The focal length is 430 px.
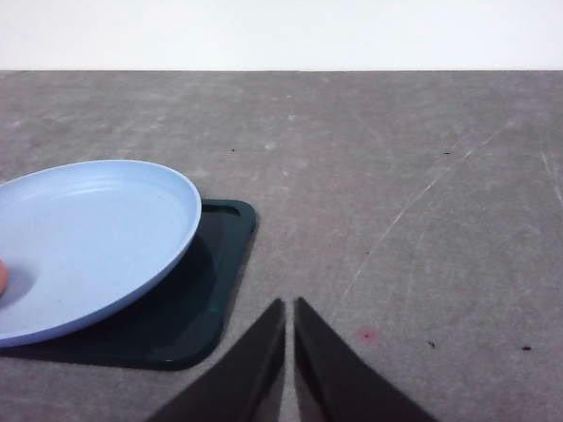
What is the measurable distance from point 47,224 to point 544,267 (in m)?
0.371

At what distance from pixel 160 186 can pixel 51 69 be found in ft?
1.717

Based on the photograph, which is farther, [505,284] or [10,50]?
[10,50]

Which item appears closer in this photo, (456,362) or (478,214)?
(456,362)

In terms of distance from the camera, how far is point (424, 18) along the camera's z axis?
0.631 m

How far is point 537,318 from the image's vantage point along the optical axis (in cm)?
26.0

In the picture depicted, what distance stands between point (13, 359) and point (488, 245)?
1.051 feet

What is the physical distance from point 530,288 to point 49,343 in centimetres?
29.9

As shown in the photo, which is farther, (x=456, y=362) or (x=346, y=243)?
(x=346, y=243)

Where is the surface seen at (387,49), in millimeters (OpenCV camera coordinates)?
(163, -248, 661)

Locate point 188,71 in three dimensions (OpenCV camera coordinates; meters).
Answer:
(-0.152, -0.228, 0.707)

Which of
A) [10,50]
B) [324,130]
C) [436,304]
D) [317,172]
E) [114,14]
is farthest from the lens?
[10,50]

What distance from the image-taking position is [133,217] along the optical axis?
13.56 inches

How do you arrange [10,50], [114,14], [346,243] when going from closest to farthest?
[346,243] < [114,14] < [10,50]

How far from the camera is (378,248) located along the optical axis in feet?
1.051

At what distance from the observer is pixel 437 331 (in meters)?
0.256

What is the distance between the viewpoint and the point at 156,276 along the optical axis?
0.257m

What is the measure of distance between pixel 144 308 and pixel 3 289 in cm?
8.9

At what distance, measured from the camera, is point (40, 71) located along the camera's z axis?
0.734 metres

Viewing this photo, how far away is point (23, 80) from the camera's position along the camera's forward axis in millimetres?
695

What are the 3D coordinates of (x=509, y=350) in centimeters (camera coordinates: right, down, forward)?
(12.9, 7.9, 24.3)

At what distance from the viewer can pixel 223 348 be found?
0.253 metres

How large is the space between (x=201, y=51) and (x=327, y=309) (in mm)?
551
